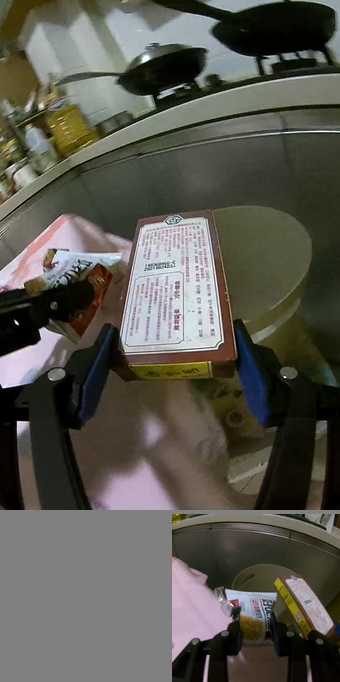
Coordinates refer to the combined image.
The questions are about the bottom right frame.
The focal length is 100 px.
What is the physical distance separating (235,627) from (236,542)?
1.376 ft

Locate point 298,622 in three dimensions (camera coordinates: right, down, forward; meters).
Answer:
(0.057, 0.033, 0.124)

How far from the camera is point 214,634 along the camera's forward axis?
5.54 inches

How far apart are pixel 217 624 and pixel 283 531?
379mm

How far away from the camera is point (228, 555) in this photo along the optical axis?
461 mm

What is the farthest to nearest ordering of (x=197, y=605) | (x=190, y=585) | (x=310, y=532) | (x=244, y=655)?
1. (x=310, y=532)
2. (x=190, y=585)
3. (x=197, y=605)
4. (x=244, y=655)

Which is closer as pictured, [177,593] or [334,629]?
[334,629]

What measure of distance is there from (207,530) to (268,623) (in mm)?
517

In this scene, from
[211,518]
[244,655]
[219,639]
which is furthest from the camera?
[211,518]

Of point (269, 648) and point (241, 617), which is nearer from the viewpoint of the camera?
point (241, 617)

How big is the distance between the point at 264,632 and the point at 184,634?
0.14 m

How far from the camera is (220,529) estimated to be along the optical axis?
14.12 inches

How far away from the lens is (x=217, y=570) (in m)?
0.56

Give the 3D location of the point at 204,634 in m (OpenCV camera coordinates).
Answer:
(-0.082, 0.060, 0.138)

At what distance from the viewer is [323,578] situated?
0.40 meters

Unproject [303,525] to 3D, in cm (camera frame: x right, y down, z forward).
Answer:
(16.8, -25.3, 25.4)

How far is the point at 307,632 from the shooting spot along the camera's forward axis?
0.370ft

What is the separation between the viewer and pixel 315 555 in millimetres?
337

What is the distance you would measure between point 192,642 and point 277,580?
13.9 cm

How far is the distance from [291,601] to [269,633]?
60 millimetres

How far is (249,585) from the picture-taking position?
0.34 meters

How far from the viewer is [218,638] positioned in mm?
72

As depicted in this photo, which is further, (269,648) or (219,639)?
(269,648)
